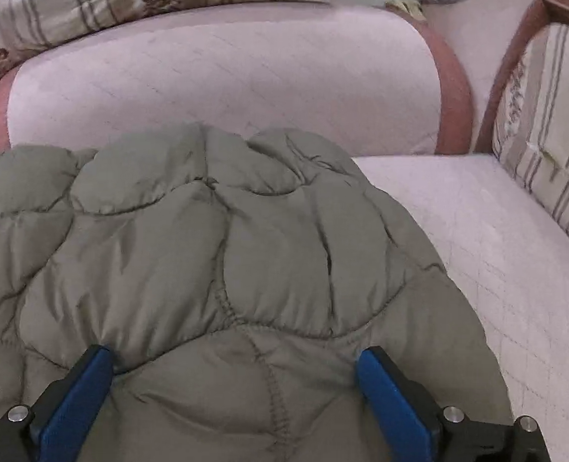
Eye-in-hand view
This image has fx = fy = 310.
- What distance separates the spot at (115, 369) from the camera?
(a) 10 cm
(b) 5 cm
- a
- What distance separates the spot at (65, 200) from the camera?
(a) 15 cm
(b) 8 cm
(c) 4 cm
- a
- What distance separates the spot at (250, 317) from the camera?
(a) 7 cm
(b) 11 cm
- b
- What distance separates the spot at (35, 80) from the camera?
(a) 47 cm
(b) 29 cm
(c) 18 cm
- b
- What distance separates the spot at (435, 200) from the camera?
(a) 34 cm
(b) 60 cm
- a
